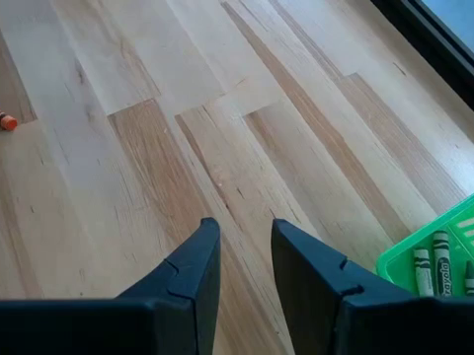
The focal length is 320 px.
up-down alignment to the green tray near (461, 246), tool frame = 6.6 centimeters down
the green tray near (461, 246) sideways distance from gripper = 15.6 centimeters to the right
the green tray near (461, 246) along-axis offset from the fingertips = 9.4 centimeters
